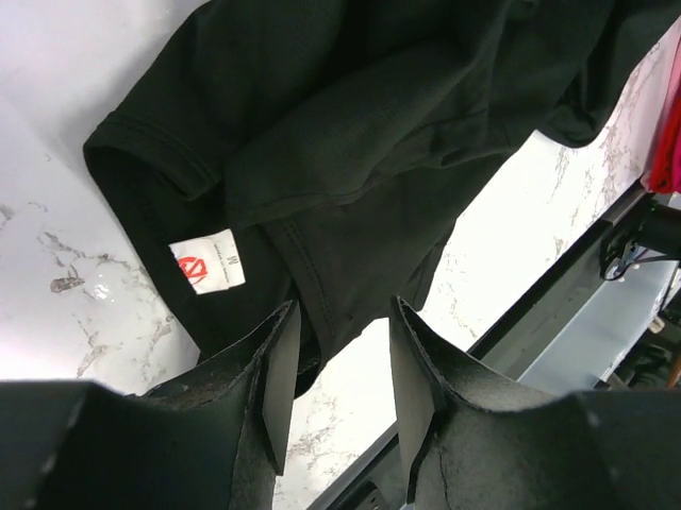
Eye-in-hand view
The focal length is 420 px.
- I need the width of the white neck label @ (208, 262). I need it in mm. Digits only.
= 24
